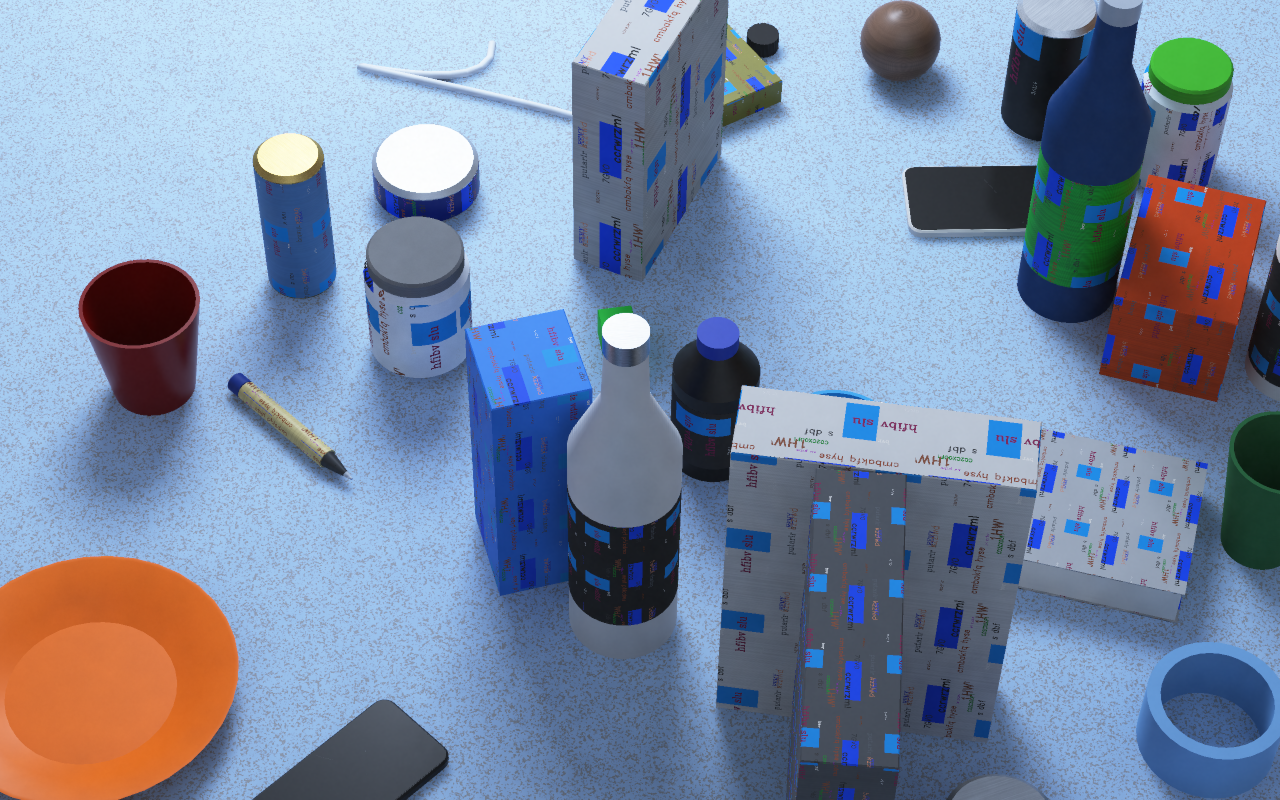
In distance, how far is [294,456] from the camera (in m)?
2.004

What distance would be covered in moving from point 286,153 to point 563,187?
0.263 m

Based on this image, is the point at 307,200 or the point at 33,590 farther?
the point at 307,200

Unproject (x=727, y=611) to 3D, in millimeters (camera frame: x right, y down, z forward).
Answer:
(57, 139, 1778)

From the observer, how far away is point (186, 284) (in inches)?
78.74

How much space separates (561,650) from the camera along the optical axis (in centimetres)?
189.5

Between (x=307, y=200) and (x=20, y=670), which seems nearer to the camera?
(x=20, y=670)

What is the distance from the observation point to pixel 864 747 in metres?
1.495

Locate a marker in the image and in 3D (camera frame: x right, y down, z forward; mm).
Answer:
(286, 424), at (-261, 18, 2005)

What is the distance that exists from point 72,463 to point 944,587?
2.210 ft

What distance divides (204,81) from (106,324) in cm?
32.3

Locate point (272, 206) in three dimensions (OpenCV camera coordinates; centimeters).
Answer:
(-27.4, -14.4, 202.6)

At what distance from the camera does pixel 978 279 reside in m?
2.127

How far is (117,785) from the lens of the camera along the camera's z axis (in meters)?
1.800

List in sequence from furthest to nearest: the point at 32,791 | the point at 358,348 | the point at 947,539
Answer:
the point at 358,348 → the point at 32,791 → the point at 947,539

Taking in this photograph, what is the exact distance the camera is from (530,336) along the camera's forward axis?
1.808 m

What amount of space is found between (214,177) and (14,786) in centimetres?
59.1

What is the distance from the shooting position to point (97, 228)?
2.152 metres
